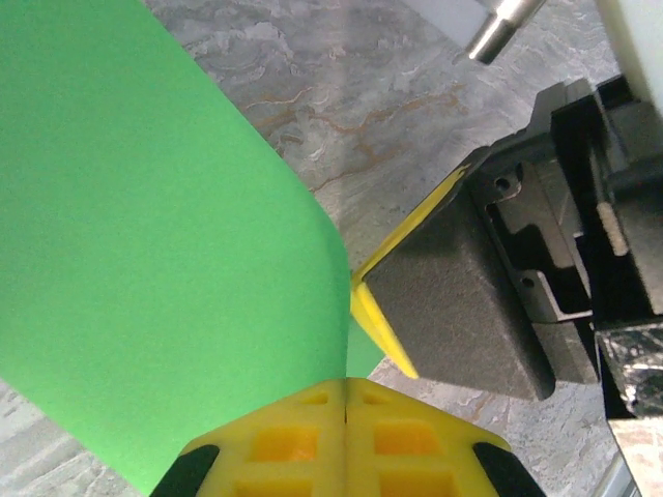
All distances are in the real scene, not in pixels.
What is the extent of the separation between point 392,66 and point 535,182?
10.7cm

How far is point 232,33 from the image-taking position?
0.478ft

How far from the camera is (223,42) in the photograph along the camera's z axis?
5.68 inches

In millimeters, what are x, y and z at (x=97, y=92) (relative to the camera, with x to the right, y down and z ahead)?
(-75, -49, 127)

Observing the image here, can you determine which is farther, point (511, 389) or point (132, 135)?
point (132, 135)

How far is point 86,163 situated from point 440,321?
0.115 metres

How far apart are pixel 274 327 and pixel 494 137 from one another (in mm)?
133

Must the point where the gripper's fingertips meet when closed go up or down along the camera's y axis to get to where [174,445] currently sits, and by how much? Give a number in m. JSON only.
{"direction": "down", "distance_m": 0.027}

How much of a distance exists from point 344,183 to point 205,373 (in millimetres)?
84

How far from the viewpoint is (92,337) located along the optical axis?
12.1 cm

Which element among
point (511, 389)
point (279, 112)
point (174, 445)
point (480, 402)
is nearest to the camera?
point (511, 389)

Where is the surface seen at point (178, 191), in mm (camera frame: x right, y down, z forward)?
(-52, -19, 134)

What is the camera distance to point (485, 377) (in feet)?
0.357

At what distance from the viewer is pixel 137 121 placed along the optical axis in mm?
130

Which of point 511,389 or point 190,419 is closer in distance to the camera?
point 511,389

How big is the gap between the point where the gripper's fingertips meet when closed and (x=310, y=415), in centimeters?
2.1

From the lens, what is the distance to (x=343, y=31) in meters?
0.163

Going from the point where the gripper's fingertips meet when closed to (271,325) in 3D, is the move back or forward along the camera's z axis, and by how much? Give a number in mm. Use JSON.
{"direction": "forward", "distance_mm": 48}

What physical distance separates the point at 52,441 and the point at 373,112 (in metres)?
0.156

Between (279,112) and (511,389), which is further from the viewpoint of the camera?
(279,112)

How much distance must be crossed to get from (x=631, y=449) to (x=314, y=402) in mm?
60

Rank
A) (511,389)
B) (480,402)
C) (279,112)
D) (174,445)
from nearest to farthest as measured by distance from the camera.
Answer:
(511,389), (174,445), (279,112), (480,402)

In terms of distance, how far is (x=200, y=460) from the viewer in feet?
0.197

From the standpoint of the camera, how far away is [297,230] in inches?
5.83

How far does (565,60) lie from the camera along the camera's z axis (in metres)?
0.212

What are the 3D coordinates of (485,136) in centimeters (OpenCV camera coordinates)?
(6.9, -5.2, 18.7)

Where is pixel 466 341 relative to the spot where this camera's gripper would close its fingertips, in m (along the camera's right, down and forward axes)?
(0.033, -0.011, 0.013)
